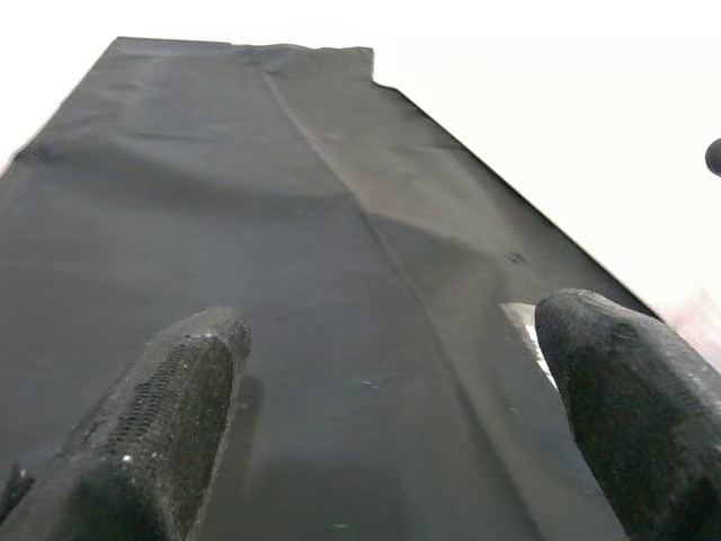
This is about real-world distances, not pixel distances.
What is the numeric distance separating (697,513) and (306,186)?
266mm

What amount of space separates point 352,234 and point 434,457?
0.448ft

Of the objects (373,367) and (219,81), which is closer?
(373,367)

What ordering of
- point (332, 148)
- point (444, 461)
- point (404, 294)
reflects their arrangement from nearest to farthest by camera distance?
1. point (444, 461)
2. point (404, 294)
3. point (332, 148)

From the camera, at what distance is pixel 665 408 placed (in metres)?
0.064

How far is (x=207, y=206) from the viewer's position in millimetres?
266

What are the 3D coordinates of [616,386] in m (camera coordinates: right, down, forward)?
(0.040, 0.018, 0.072)

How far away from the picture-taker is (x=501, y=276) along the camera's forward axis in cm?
25.6

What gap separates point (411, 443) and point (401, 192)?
18.9 centimetres

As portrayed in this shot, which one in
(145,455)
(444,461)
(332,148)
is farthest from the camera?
(332,148)

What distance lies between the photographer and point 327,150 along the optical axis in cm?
35.8

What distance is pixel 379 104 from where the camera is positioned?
0.463m

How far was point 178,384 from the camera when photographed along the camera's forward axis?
2.75 inches

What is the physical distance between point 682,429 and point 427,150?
34.4 centimetres

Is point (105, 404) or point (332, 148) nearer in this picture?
point (105, 404)

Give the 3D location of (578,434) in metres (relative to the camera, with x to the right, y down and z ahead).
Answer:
(0.040, 0.031, 0.086)

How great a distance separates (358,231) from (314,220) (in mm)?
27

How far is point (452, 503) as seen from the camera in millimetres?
151

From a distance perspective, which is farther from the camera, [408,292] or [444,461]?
[408,292]

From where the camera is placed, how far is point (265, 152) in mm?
332

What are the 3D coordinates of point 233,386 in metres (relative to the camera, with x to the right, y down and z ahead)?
(-0.026, 0.023, 0.093)

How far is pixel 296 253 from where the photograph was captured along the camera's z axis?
0.245 metres

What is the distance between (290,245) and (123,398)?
0.186 metres
